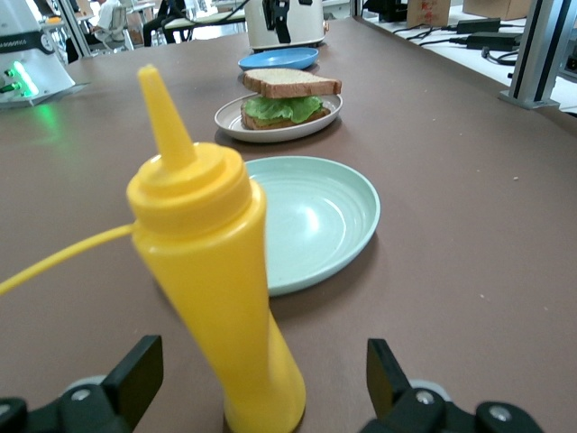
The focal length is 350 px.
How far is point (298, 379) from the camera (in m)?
0.181
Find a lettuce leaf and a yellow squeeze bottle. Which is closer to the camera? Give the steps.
Lettuce leaf: at (295, 108), depth ~ 49.2 cm
Yellow squeeze bottle: at (196, 205), depth ~ 9.5 cm
Comparison: 9.5 < 49.2
Closer to the camera: yellow squeeze bottle
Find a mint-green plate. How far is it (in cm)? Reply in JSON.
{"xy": [323, 211], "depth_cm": 33.2}
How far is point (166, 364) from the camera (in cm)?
22.4
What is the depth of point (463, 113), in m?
0.500
